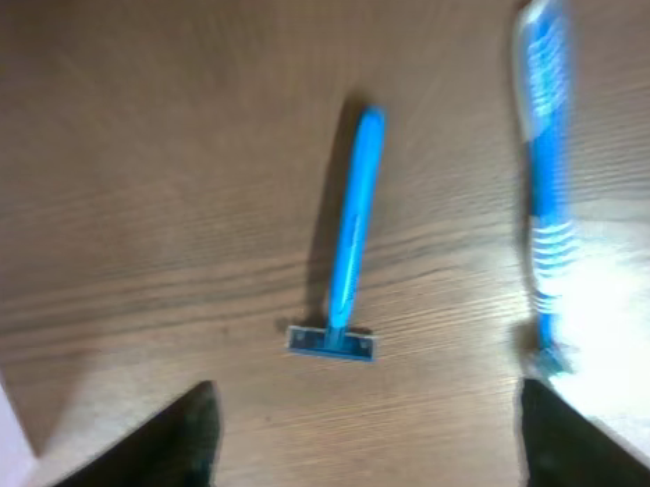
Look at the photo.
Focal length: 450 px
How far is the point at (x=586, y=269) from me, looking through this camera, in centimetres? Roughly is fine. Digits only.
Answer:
20
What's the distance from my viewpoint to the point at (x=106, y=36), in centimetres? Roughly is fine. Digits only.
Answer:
17
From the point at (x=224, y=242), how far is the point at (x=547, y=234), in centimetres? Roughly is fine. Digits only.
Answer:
14
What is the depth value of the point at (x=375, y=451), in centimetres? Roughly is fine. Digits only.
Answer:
25
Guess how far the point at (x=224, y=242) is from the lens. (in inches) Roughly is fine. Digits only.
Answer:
8
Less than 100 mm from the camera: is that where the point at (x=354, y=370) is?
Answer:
no
